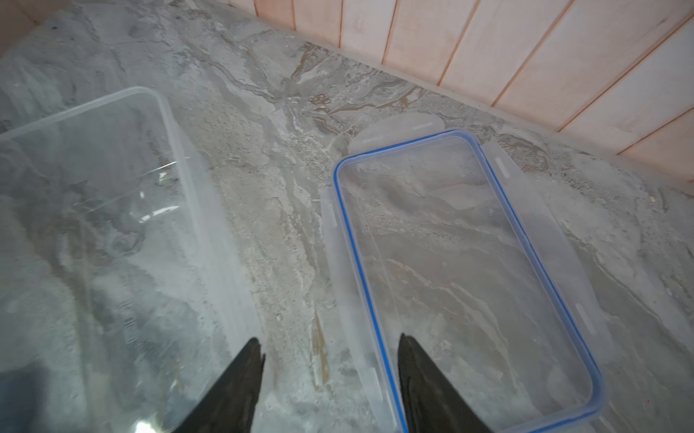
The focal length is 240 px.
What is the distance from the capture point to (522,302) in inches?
8.06

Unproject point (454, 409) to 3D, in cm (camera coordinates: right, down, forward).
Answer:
(3.0, 4.5, 6.0)

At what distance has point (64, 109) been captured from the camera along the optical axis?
0.906 feet

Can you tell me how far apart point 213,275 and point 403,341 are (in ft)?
0.59

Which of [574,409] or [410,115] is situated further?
[410,115]

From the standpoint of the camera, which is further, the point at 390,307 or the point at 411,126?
the point at 411,126

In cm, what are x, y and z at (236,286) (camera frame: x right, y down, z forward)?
(-8.4, 5.9, 21.0)

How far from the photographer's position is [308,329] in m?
0.20

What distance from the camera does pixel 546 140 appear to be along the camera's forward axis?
261mm

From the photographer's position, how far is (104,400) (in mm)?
182

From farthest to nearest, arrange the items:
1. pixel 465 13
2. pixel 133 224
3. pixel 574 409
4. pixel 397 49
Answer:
pixel 397 49 → pixel 465 13 → pixel 133 224 → pixel 574 409

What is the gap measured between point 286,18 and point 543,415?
0.47 m

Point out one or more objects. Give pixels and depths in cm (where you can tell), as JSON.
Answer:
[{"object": "clear lunch box", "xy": [93, 225]}, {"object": "blue-rimmed lid", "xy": [469, 262], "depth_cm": 21.6}]

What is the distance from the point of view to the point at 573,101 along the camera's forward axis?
266 millimetres

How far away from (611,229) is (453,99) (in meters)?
0.19

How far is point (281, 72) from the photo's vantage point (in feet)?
0.96

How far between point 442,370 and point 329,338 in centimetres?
9.1

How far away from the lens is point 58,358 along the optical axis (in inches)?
7.54
